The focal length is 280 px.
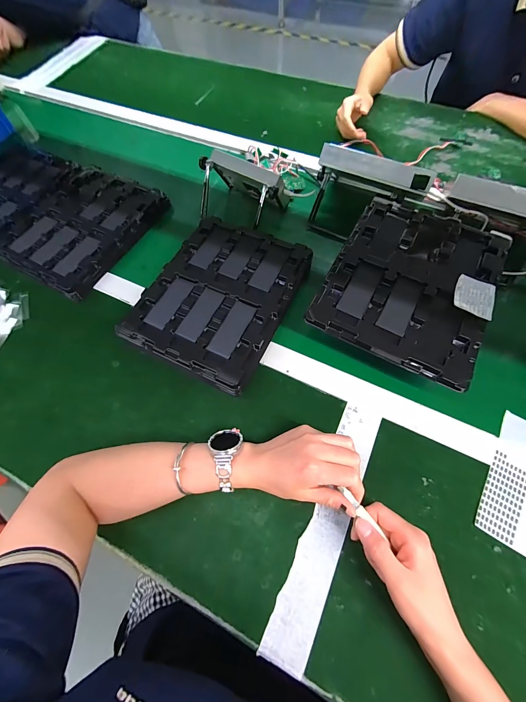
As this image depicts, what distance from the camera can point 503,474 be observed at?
361mm

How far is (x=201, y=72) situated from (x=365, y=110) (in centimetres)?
47.8

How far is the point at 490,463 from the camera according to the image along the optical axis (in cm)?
36.7

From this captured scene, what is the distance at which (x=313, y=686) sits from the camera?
290 millimetres

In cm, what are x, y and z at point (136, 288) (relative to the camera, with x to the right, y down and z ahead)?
(-22.6, -11.2, 50.3)

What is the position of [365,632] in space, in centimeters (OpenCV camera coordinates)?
(11.2, 30.6, 30.7)

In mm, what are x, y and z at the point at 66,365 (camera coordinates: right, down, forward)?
(-316, 23, 452)

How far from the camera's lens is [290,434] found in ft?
1.132

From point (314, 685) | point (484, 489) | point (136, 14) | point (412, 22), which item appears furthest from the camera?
point (136, 14)

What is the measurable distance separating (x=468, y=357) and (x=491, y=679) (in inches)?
11.94

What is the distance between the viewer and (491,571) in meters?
0.322

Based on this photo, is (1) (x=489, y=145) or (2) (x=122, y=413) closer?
(2) (x=122, y=413)

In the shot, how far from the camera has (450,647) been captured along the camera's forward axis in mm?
243

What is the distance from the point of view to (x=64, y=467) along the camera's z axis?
328mm

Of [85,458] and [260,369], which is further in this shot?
[260,369]

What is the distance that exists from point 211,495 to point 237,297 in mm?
286

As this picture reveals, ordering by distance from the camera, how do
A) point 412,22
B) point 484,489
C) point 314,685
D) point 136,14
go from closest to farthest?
point 314,685 < point 484,489 < point 412,22 < point 136,14

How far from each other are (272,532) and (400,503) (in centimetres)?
16.5

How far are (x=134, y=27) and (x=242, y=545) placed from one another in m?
1.497

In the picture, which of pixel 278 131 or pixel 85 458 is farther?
pixel 278 131

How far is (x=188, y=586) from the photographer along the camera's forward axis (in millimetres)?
327

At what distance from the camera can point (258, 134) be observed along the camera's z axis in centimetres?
68.1

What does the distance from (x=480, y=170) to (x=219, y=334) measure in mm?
645
